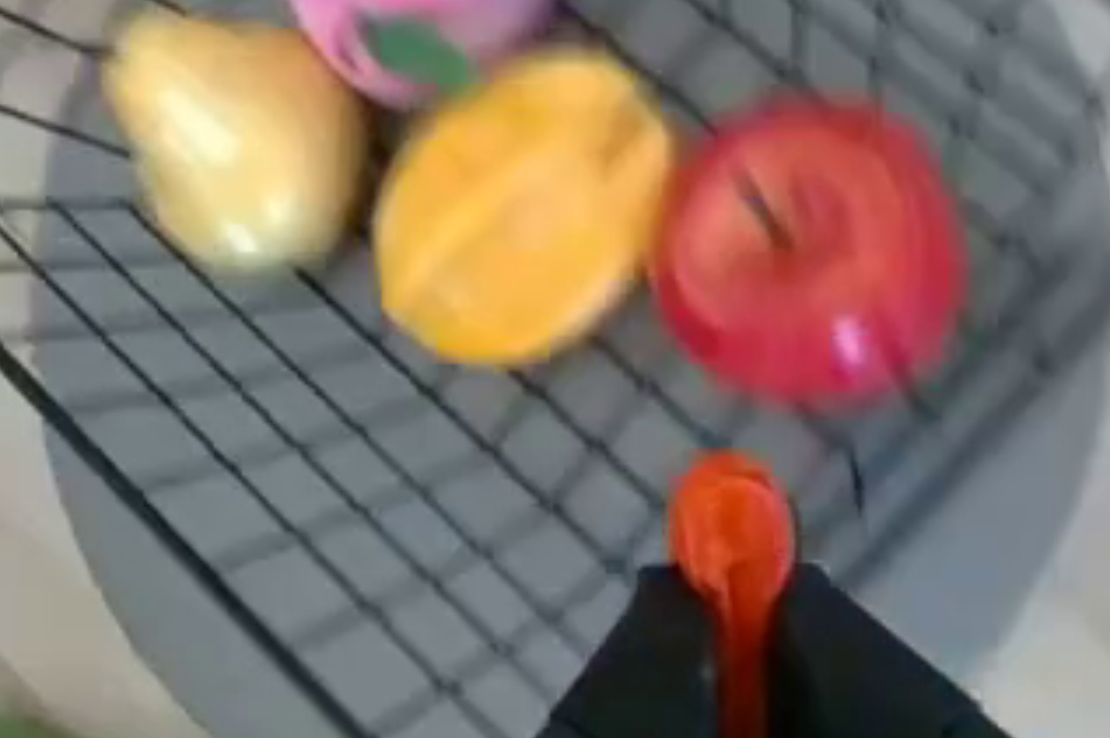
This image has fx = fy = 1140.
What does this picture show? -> It shows a blurry close view of colourful fruit-like items on a black wire rack, with a black and orange gripper at the bottom.
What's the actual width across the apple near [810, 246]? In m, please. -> 0.08
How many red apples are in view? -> There is one red apple.
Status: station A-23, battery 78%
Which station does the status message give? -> Station A-23
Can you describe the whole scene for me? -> Several fruit-like objects, including a yellow pear, a yellow-orange fruit and a red apple, sit on a black wire rack or basket, with part of a pink item at the top edge. Under the wire is a round grey surface on a pale background. A black gripper with an orange piece between its dark sides reaches in from the bottom.
